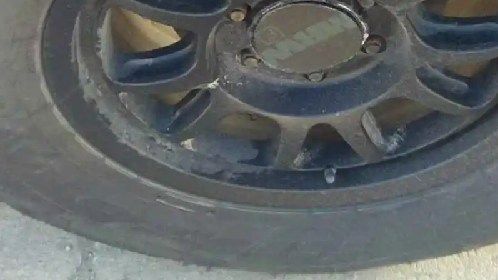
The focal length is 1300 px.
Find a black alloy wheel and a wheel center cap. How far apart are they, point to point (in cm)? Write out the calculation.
Black alloy wheel: pixel (307, 41), depth ~ 118.8 cm
Wheel center cap: pixel (307, 35), depth ~ 118.3 cm
Gap in the image plane ~ 0.6 cm
Depth gap = 118.8 - 118.3 = 0.5 cm
Distance = sqrt(gap in the image plane**2 + depth gap**2) = sqrt(0.6**2 + 0.5**2) = 0.8 cm
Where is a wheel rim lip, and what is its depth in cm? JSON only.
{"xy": [285, 179], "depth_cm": 129.6}
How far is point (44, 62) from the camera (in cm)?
116.4
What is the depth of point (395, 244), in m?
1.342
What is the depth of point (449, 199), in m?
1.291
